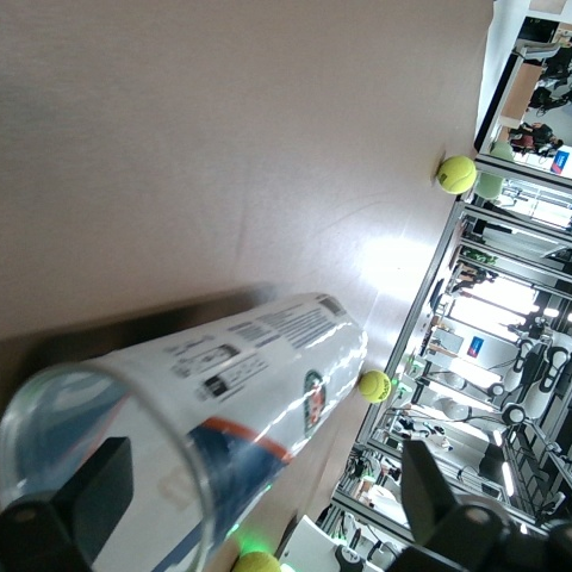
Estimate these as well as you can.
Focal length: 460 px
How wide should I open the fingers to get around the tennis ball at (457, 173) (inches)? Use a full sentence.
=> The estimated width of the tennis ball at (457, 173) is 2.7 in.
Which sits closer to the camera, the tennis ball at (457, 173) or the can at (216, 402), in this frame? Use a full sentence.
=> Measured from the camera, the closer of the tennis ball at (457, 173) and the can at (216, 402) is the can.
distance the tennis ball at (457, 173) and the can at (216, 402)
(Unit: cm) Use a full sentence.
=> The distance of the tennis ball at (457, 173) from the can at (216, 402) is about 81.8 cm.
